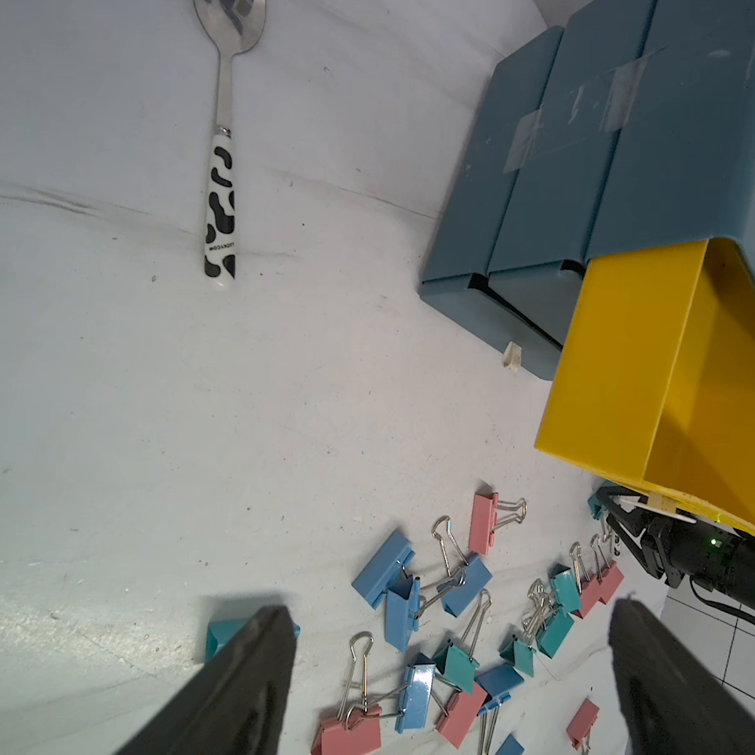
Question: Estimate the straight-line distance from the gripper tips to the cow-pattern handle at [219, 208]. No need to be exact.
Answer: 239mm

Question: Depth of the blue clip at [395, 554] from the viewer? No need to be exact.
Answer: 335mm

Question: Compute the lateral displacement of the blue clip at [395, 554] from the center of the fingertips. No need to be exact.
Answer: 34mm to the left

